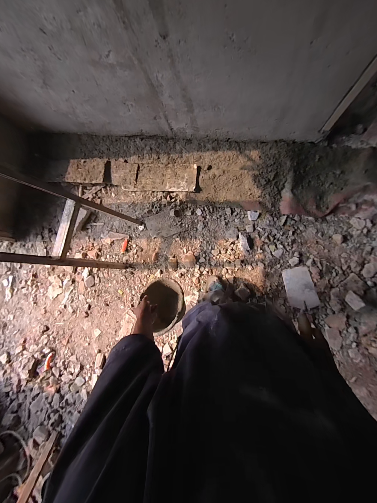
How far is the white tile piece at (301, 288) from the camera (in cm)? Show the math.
Opposite edges: (294, 267), (308, 309)
True size ≈ 16.0 cm
Size in the image = √((308 − 294)² + (309 − 267)²) = 44 px
Focal length ≈ 180 px
Distance from the camera = focal length × true size / size in the image = 180 × 16.0 / 44 = 65.5 cm
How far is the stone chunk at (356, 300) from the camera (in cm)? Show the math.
Opposite edges: (348, 291), (363, 307)
True size ≈ 15.9 cm
Size in the image = √((363 − 348)² + (307 − 291)²) = 22 px
Distance from the camera = focal length × true size / size in the image = 180 × 15.9 / 22 = 130.1 cm
